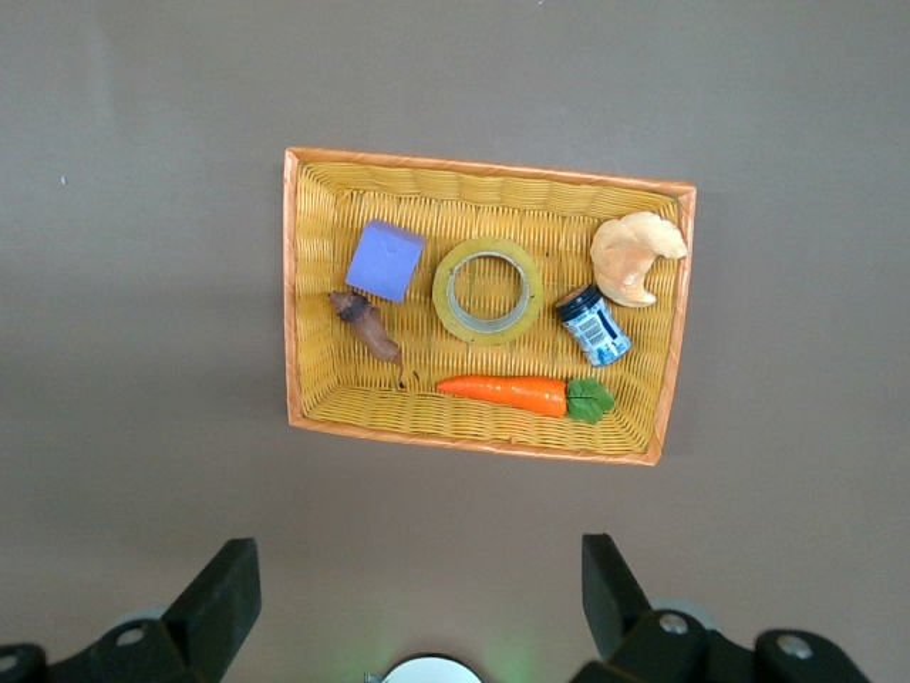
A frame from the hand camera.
Prompt: Would the yellow tape roll take up less room on the table than the brown basket at pixel (343, 392)?
Response: yes

Prompt: Holding which one near the lens would still let the robot see more of the scene, the brown basket at pixel (343, 392) or the yellow tape roll?
Response: the yellow tape roll

